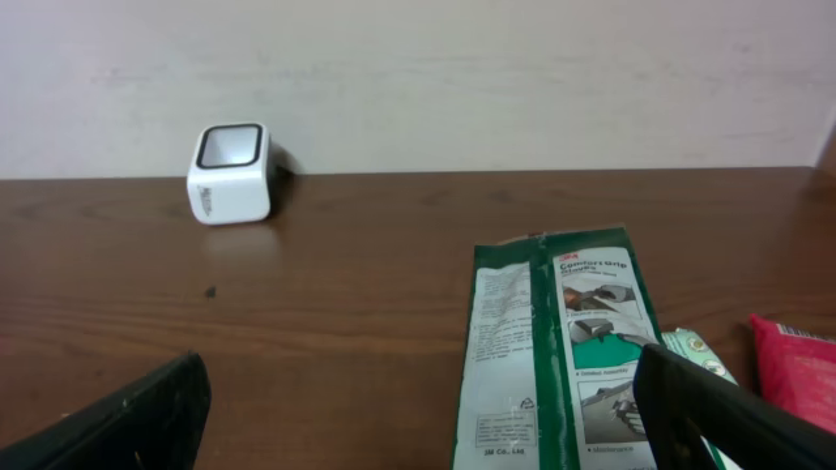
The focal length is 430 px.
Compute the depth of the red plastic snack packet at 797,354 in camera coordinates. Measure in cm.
26.5
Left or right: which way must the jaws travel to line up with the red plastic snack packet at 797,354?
right
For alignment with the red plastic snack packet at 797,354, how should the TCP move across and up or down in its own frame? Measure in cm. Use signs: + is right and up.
(24.1, -10.9)
